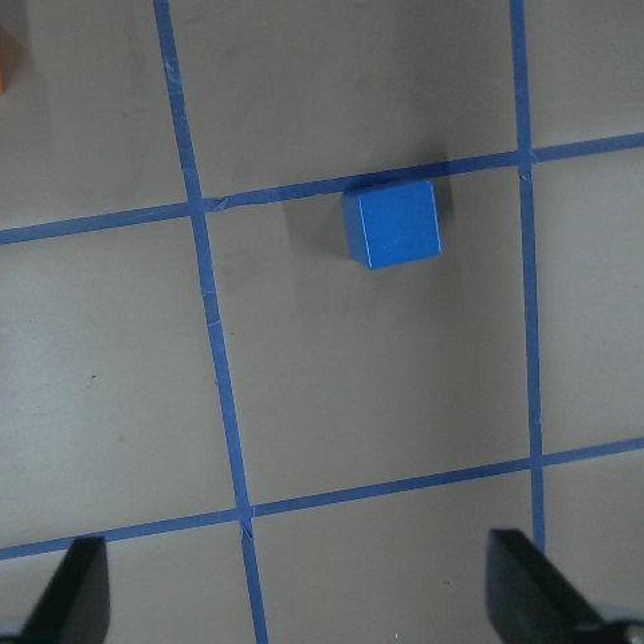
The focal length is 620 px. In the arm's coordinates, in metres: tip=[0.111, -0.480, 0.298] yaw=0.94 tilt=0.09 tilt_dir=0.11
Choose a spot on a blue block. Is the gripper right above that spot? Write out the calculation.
Blue block: pixel (392, 220)
Where the gripper would land: (239, 336)
Gap right in the picture ≈ 0.096 m
Gap up in the picture ≈ 0.084 m
Picture right, in the arm's axes = (cos(yaw), sin(yaw)) = (cos(0.94), sin(0.94)) = (0.590, 0.808)
Picture up, in the arm's axes = (-sin(yaw), cos(yaw)) = (-0.808, 0.590)
Move = gap right * picture right + gap up * picture up = 0.096 * (0.590, 0.808) + 0.084 * (-0.808, 0.590) = (-0.011, 0.127) m
Goal = tip + move = (0.111, -0.480) + (-0.011, 0.127) = (0.100, -0.353) m
Distance to move = sqrt((-0.011)^2 + 0.127^2) = 0.127 m
Lined up (within 0.02 m)? 0.127 >= 0.02, so no
